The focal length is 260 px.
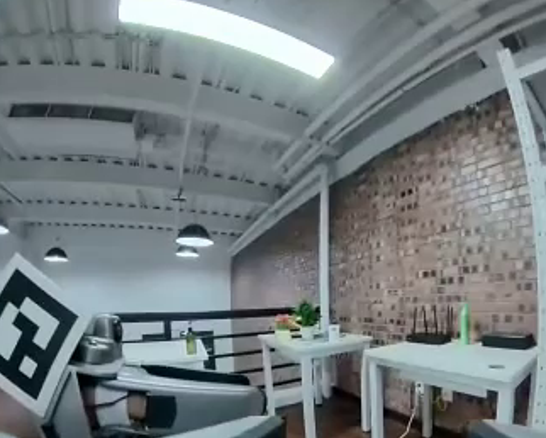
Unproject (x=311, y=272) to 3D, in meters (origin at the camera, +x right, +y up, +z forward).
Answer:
(0.453, -0.653, 3.159)

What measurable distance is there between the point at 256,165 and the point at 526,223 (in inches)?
123.16

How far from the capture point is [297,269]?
11.605 ft

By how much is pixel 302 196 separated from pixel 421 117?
80.64 inches

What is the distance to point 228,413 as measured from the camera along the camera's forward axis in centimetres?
13.5

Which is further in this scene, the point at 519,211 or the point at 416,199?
the point at 416,199

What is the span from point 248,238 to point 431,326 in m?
4.863

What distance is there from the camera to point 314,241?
3.190m

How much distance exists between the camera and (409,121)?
1976 mm

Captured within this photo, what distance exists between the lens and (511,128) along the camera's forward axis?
1.133 metres

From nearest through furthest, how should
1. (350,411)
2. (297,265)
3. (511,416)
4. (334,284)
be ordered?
(511,416), (350,411), (334,284), (297,265)

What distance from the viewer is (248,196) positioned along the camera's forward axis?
4523 mm

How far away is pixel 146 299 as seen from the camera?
5.883m

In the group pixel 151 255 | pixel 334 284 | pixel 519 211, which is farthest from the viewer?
pixel 151 255

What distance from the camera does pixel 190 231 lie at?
3.687 m

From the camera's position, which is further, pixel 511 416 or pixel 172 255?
pixel 172 255

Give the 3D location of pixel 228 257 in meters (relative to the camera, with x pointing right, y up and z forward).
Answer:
(-1.162, -0.937, 6.842)

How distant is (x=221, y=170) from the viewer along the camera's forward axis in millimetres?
4205

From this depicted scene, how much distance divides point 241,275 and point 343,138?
4553 millimetres

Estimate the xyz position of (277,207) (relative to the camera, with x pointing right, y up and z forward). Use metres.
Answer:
(0.064, 0.176, 4.272)

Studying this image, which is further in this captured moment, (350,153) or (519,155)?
(350,153)

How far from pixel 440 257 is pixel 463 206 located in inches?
15.13

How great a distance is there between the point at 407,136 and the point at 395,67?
61.4 cm
